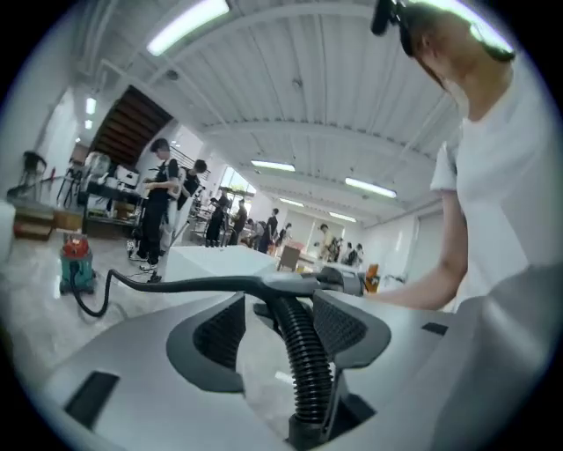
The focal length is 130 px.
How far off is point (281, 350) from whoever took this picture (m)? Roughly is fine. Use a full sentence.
Point (281, 350) sits 1.0 m from the camera.

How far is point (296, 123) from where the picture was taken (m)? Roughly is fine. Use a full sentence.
The camera is separated from point (296, 123) by 1.9 m.

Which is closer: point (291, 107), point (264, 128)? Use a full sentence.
Between point (291, 107) and point (264, 128), the one that comes first in depth is point (291, 107).

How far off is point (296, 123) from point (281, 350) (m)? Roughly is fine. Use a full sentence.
Taking depth into account, point (281, 350) and point (296, 123) are 3.1 m apart.

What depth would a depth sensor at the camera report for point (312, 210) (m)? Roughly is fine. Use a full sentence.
The distance between the lens and point (312, 210) is 4.9 m.

